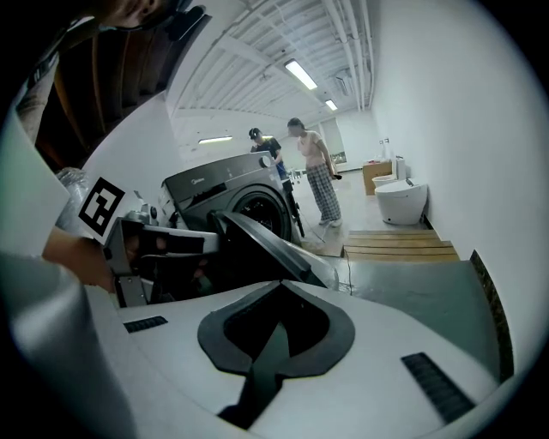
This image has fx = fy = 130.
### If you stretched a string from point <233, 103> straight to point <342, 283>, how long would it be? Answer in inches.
roughly 147.3 in

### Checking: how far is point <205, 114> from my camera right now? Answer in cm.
Depth: 210.4 cm.

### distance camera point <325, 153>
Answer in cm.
I'd say 143.9 cm.

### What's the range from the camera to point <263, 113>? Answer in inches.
130.5 in from the camera.

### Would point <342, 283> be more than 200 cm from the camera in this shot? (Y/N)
N.

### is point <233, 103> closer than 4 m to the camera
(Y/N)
Y.

